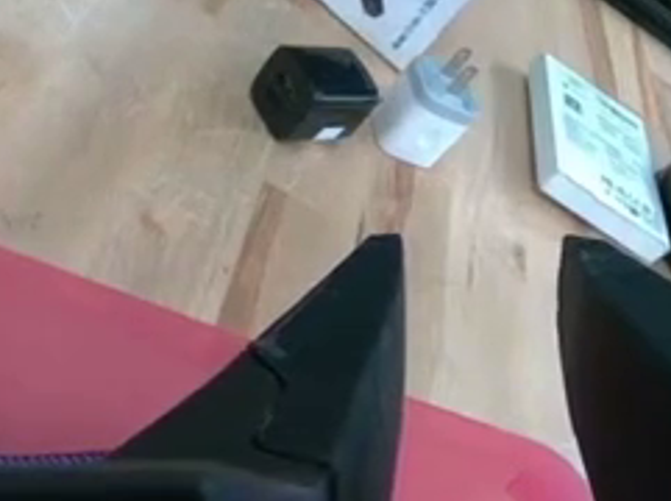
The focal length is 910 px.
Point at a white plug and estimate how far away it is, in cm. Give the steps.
Pixel: (427, 115)
Opposite edges: (394, 154), (469, 58)
Span in pixels = √((469 - 394)² + (154 - 58)²) = 122 px
Actual span ≈ 5.6 cm
Depth = focal length · actual span / span in pixels = 910 · 5.6 / 122 = 41.8 cm
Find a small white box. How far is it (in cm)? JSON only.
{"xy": [594, 157], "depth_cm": 49.5}
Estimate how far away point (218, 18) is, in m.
0.41
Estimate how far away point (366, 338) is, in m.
0.08
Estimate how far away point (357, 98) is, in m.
0.38
